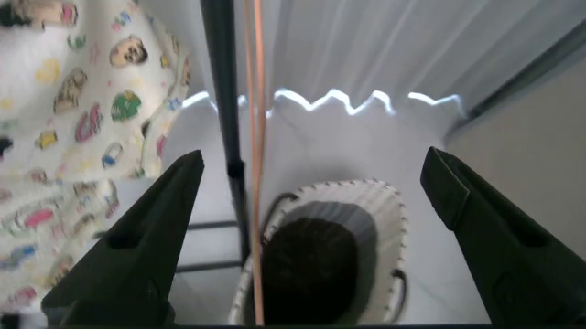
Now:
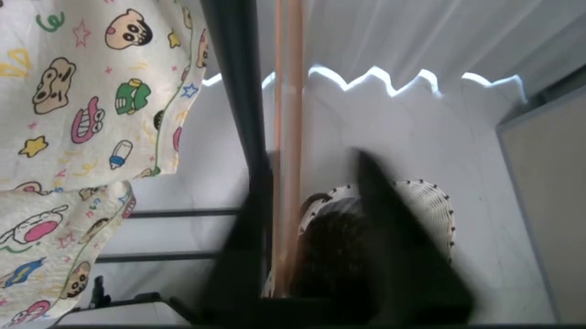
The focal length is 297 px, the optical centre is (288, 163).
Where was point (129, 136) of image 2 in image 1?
[120, 140]
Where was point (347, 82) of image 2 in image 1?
[310, 103]
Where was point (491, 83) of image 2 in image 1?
[435, 101]
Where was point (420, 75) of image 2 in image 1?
[374, 95]
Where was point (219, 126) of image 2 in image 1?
[193, 146]
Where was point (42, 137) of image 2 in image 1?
[54, 132]
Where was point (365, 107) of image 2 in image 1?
[328, 125]
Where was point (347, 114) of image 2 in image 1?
[312, 132]
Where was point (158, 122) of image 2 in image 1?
[146, 130]
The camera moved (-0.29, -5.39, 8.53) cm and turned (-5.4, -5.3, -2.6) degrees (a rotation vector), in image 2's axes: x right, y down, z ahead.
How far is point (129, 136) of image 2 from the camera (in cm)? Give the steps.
Match in image 1: (120, 140)
Lens distortion: small
With the camera's turn undone = (120, 140) rotated by (5.4, 5.3, 2.6) degrees = (154, 106)
Shift in y = 106 - 136 = -30 px
Pixels from centre = 106 - 163 = -57 px
Depth = (focal length * move down - pixels from centre * move ahead) / shift = (297 * (-5.39) - (-57) * 8.53) / (-30) = (-1600.83 - (-486.21)) / (-30) = -1114.62 / (-30) = 37.2 cm
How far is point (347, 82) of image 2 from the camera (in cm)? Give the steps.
Match in image 1: (310, 103)
Lens distortion: small
With the camera's turn undone = (310, 103) rotated by (5.4, 5.3, 2.6) degrees = (342, 74)
Shift in y = 74 - 82 = -8 px, too small to triangulate
Estimated depth: about 118.1 cm
